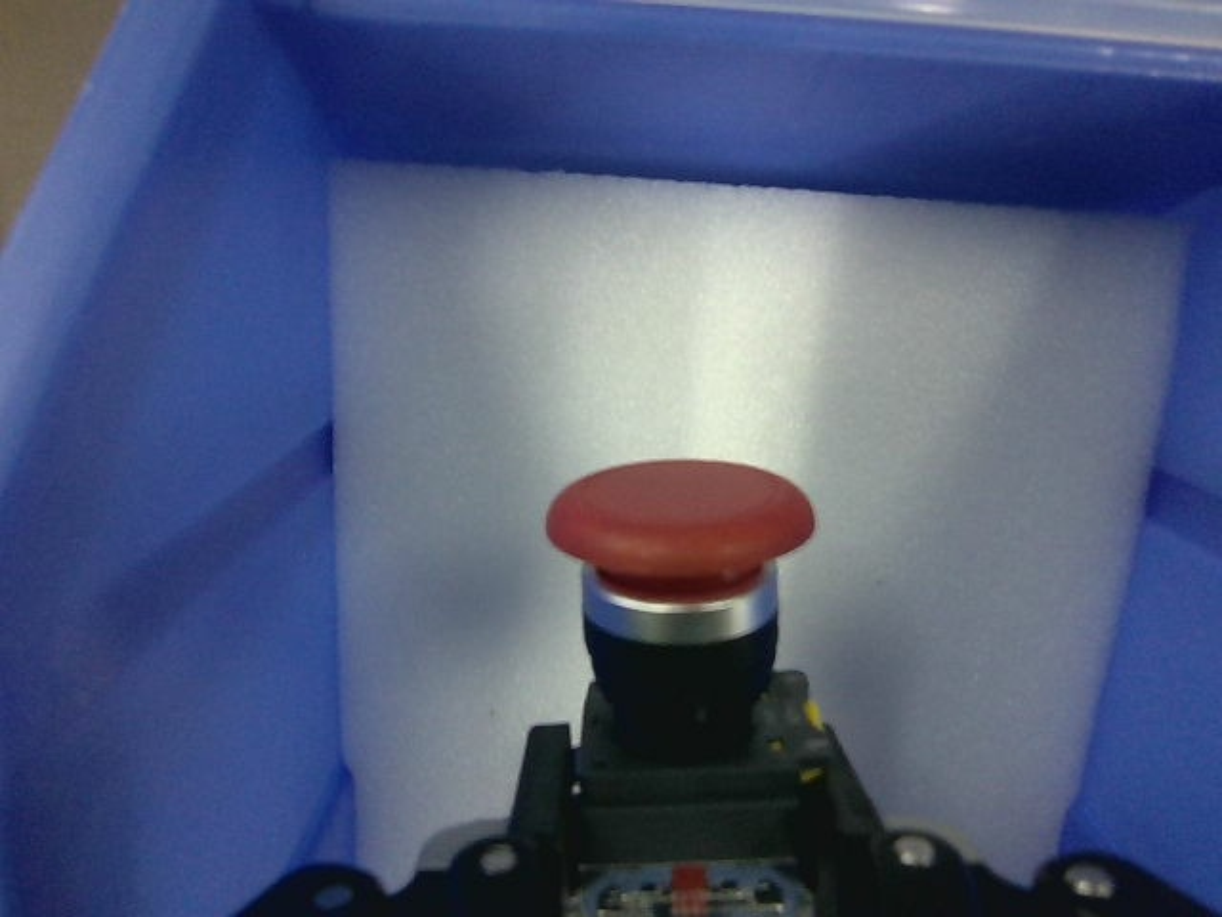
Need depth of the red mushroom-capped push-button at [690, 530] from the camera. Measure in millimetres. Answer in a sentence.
Along the camera's viewing axis, the red mushroom-capped push-button at [690, 530] is 128 mm out.
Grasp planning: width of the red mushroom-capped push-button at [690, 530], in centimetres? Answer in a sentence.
A grasp on the red mushroom-capped push-button at [690, 530] requires a jaw opening of about 4.1 cm.
